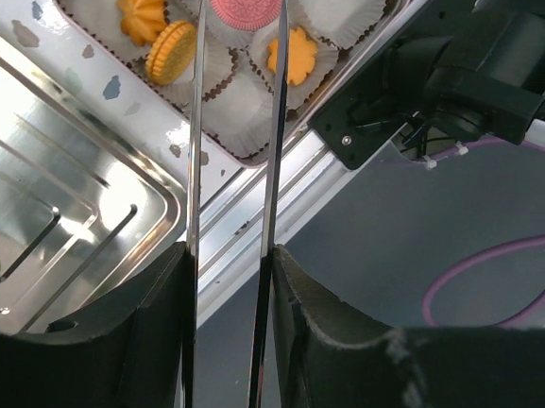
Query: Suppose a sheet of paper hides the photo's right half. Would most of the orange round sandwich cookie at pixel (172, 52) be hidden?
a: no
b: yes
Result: a
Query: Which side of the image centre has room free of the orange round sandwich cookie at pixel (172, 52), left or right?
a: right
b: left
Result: a
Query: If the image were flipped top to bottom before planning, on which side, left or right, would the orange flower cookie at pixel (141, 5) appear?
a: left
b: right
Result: a
